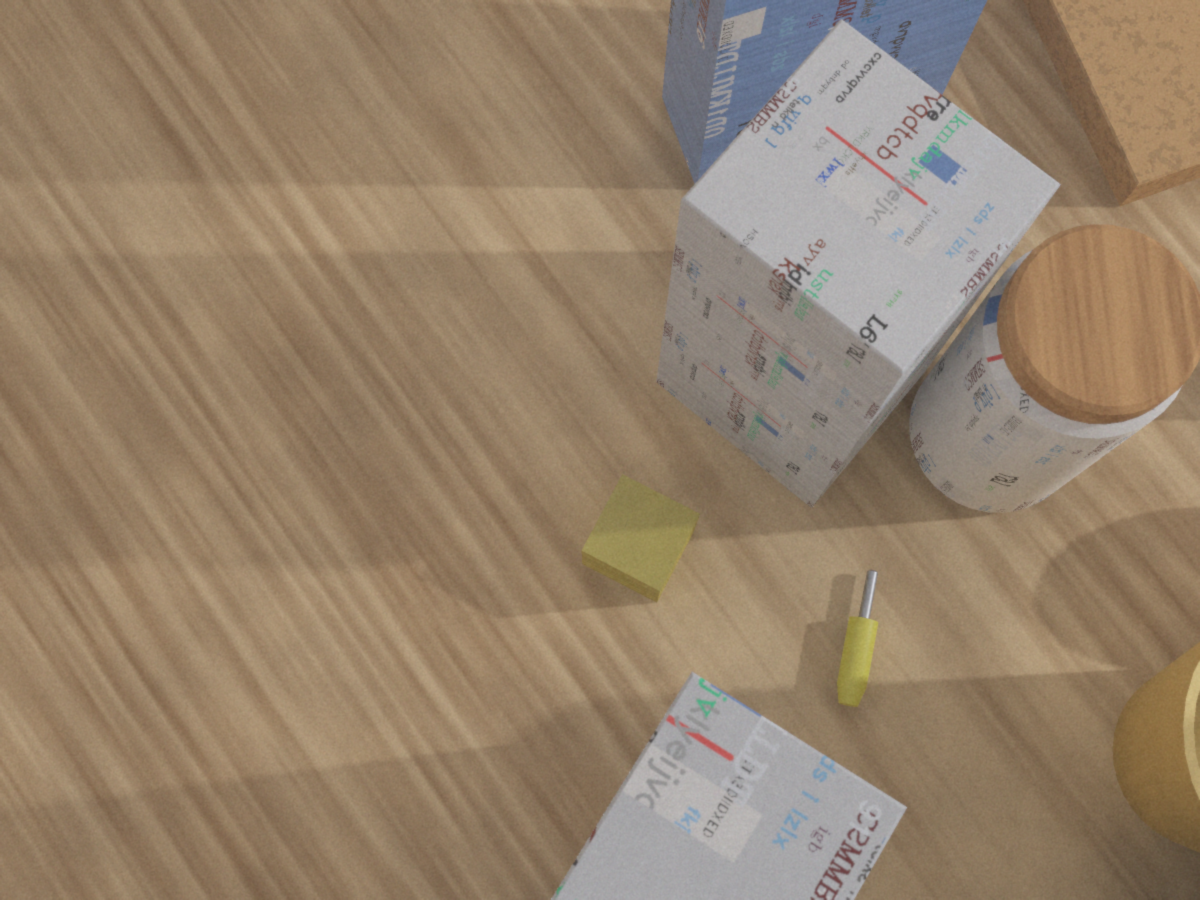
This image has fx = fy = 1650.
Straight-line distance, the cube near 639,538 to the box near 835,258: 0.17 metres.
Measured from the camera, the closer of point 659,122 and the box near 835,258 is the box near 835,258.
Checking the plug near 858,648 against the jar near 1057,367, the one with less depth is the jar.
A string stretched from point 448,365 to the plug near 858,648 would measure 0.18 metres.
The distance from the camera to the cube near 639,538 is 0.56 metres.
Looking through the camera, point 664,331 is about 0.54 metres away.
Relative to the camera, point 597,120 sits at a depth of 0.63 metres.
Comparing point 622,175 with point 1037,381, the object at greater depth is point 622,175.
